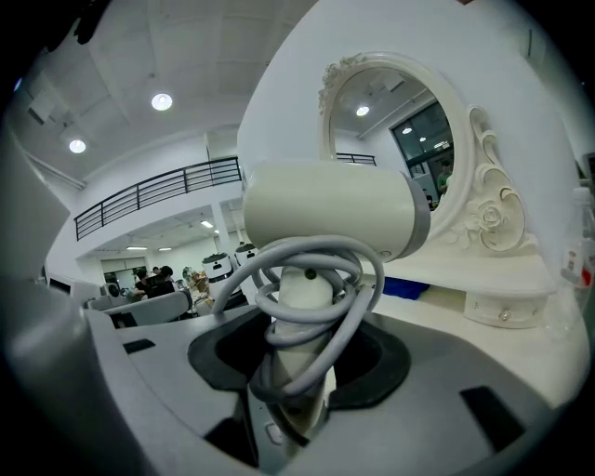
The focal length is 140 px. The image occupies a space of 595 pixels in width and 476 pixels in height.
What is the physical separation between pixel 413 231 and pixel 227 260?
296.3cm

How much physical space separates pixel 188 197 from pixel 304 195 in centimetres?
423.3

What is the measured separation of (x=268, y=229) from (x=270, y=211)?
0.43 inches

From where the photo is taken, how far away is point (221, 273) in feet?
8.065

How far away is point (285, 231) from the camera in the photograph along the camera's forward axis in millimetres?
84

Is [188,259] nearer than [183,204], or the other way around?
[183,204]

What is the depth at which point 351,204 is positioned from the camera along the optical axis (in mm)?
78

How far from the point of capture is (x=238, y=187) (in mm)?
3462

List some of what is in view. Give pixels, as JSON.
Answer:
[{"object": "grey cord", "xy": [316, 279]}]

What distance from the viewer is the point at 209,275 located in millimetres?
2339

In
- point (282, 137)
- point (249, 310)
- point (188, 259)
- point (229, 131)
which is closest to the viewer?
point (249, 310)

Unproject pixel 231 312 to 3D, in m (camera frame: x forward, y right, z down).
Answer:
(0.071, -0.039, 0.043)

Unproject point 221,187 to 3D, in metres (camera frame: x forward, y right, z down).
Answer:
(3.307, -2.033, -1.324)

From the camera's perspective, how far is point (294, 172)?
8.6 cm

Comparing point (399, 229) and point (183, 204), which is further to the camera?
point (183, 204)

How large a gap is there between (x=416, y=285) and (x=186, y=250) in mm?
7242

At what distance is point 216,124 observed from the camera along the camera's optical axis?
3197mm

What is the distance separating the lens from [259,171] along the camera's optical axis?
0.291ft
